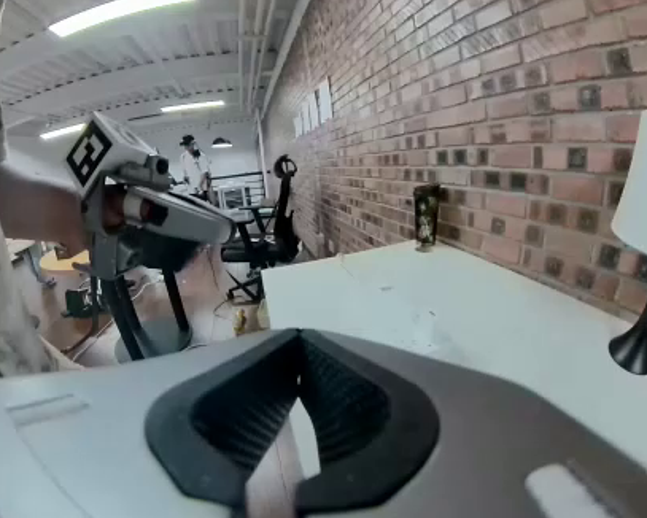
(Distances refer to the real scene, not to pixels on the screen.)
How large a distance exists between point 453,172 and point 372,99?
57.4 centimetres

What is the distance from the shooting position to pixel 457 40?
46.6cm

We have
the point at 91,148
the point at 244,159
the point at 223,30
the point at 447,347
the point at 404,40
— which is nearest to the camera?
the point at 91,148

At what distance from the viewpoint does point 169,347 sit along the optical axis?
1.39 metres

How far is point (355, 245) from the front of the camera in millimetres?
1509

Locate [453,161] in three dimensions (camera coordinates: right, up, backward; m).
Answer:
(0.405, 0.283, -0.652)

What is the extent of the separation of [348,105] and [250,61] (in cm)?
268.2

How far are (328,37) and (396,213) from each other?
1269 millimetres

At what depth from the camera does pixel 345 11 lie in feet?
2.92

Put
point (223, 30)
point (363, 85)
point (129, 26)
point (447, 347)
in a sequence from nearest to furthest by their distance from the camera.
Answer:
point (447, 347)
point (363, 85)
point (129, 26)
point (223, 30)

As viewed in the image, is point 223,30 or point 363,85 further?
point 223,30

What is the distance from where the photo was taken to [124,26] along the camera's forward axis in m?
1.18

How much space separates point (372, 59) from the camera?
2.773 ft

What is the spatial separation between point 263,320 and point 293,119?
219.5 centimetres

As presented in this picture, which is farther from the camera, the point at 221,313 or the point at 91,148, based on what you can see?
the point at 221,313

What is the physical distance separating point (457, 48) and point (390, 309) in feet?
2.38

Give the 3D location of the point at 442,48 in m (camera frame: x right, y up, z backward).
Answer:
(0.383, 0.612, -0.520)

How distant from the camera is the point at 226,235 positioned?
205mm

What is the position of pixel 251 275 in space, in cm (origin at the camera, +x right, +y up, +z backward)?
(-65.1, -16.4, -216.0)

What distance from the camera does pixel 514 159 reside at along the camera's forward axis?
47.1 cm

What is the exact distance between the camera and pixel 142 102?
11.056 ft

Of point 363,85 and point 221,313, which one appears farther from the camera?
point 221,313

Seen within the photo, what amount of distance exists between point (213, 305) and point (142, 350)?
664 mm
